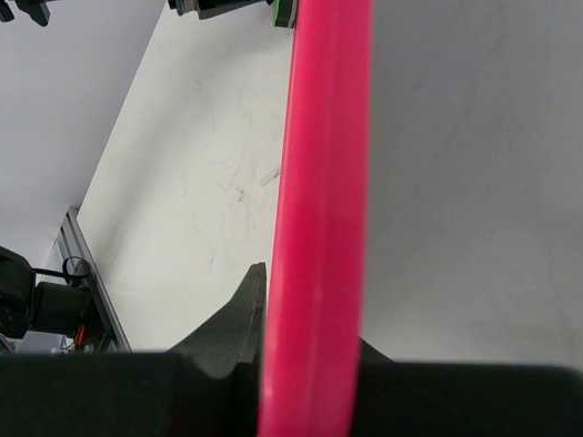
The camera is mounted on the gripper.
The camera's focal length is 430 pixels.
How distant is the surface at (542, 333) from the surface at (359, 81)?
0.166 meters
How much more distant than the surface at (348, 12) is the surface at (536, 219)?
0.131 meters
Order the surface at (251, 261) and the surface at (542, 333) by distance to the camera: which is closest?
The surface at (542, 333)
